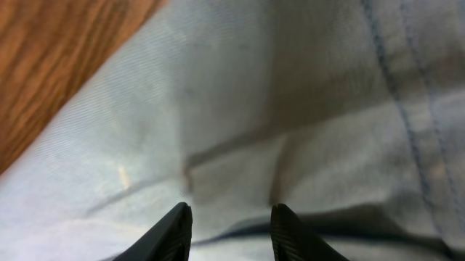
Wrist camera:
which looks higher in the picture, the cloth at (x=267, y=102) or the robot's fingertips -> In the picture, the cloth at (x=267, y=102) appears higher than the robot's fingertips.
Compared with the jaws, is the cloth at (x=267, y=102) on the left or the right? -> Right for the cloth.
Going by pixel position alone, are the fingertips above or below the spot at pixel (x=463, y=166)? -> In the image, the fingertips are below the spot at pixel (x=463, y=166).
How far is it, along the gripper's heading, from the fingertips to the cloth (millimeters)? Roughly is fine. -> 7 mm.
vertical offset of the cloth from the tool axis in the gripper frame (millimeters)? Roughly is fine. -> Looks like 46 mm up.
